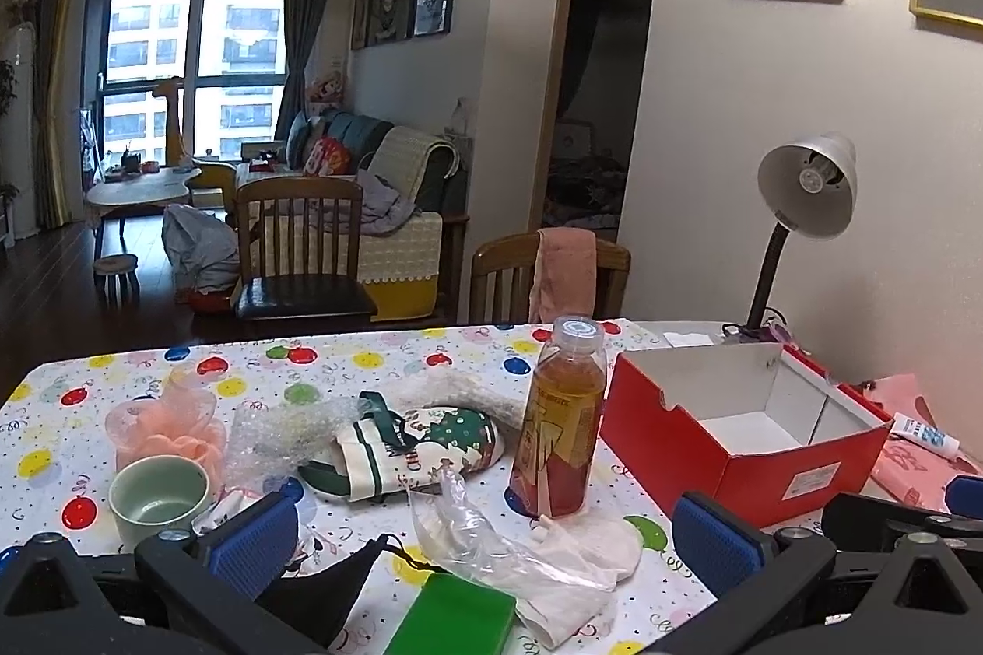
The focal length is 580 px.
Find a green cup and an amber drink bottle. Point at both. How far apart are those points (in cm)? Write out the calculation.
Green cup: pixel (159, 506), depth ≈ 41.6 cm
Amber drink bottle: pixel (559, 420), depth ≈ 47.1 cm
Gap in the image plane ≈ 33.6 cm
Depth gap = 47.1 - 41.6 = 5.5 cm
Distance = √(gap in the image plane² + depth gap²) = √(33.6² + 5.5²) = 34.0 cm
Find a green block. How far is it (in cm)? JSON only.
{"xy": [454, 618], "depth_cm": 36.7}
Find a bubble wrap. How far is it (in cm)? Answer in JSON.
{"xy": [294, 436], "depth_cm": 54.3}
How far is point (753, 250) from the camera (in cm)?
106.0
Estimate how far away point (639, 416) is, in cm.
57.5
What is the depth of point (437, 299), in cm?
230.6
